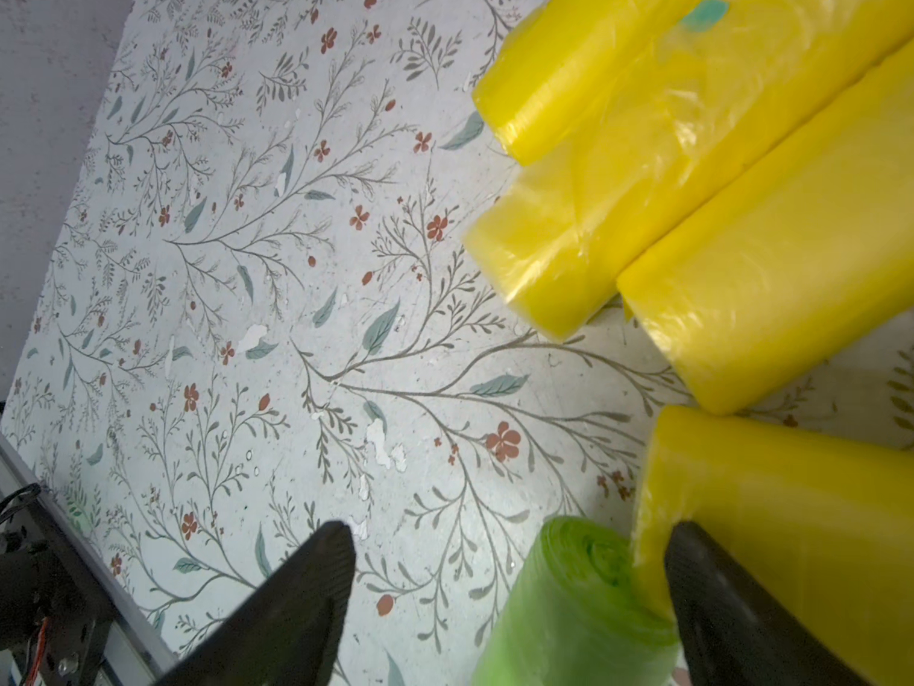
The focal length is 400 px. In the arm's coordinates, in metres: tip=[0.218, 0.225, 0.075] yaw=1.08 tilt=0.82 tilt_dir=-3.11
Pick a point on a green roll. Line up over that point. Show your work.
Green roll: pixel (575, 632)
Where the gripper would land: (546, 526)
Offset right in the image ~ 0.010 m
Offset up in the image ~ -0.019 m
Image right, in the arm's axes = (cos(yaw), sin(yaw)) = (cos(1.08), sin(1.08)) = (0.471, 0.882)
Image up, in the arm's axes = (-sin(yaw), cos(yaw)) = (-0.882, 0.471)
Move = offset right * image right + offset up * image up = 0.010 * (0.471, 0.882) + (-0.019) * (-0.882, 0.471) = (0.021, 0.000) m
New position = tip + move = (0.218, 0.225) + (0.021, 0.000) = (0.239, 0.225) m
Length of the move = sqrt(0.021**2 + 0.000**2) = 0.021 m
Lined up to begin with (within 0.02 m)? 0.021 >= 0.02, so no
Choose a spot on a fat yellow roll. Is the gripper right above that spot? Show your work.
Fat yellow roll: pixel (615, 3)
Where the gripper would land: (546, 526)
Offset right in the image ~ 0.028 m
Offset up in the image ~ 0.151 m
Image right, in the arm's axes = (cos(yaw), sin(yaw)) = (cos(1.08), sin(1.08)) = (0.471, 0.882)
Image up, in the arm's axes = (-sin(yaw), cos(yaw)) = (-0.882, 0.471)
Move = offset right * image right + offset up * image up = 0.028 * (0.471, 0.882) + 0.151 * (-0.882, 0.471) = (-0.120, 0.096) m
New position = tip + move = (0.218, 0.225) + (-0.120, 0.096) = (0.098, 0.321) m
Length of the move = sqrt((-0.120)**2 + 0.096**2) = 0.154 m
Lined up (within 0.02 m)? 0.154 >= 0.02, so no
